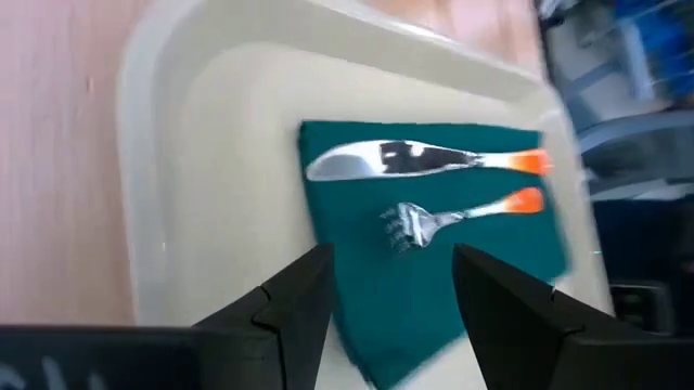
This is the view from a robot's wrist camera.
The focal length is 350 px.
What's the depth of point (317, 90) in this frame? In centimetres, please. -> 17.3 centimetres
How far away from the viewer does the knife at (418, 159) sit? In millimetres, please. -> 204 millimetres
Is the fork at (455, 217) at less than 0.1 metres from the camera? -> No
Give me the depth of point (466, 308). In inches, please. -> 3.6 inches
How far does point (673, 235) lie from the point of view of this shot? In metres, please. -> 0.744 metres
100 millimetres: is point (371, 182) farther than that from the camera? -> Yes
